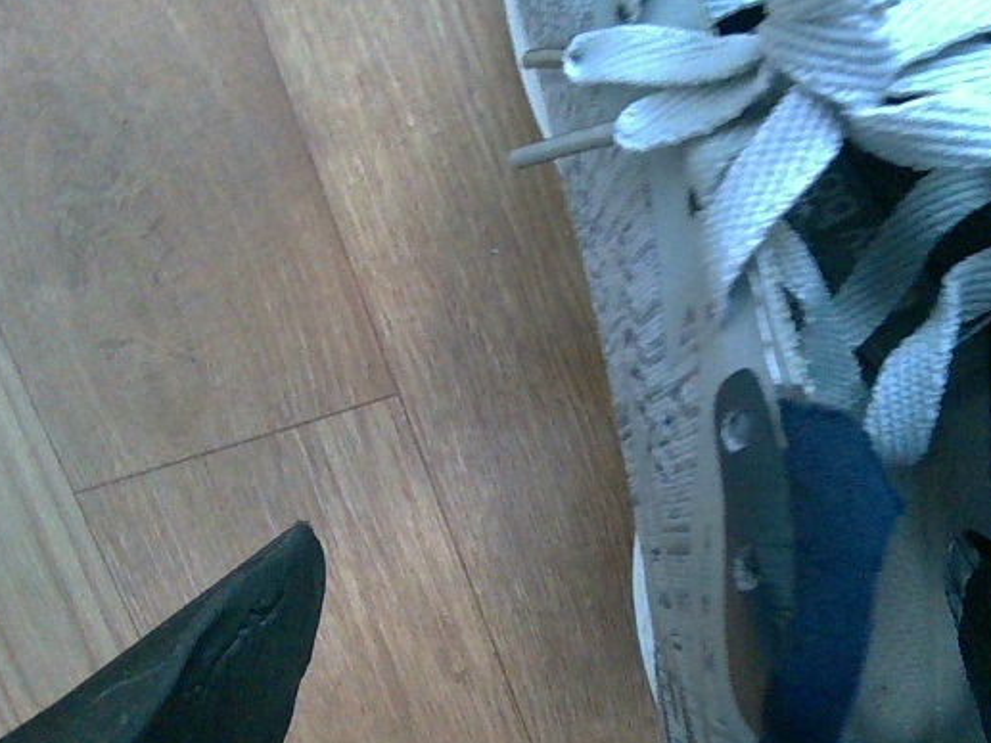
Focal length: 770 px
- the sneaker at (880, 303) fingertip range: 44 millimeters
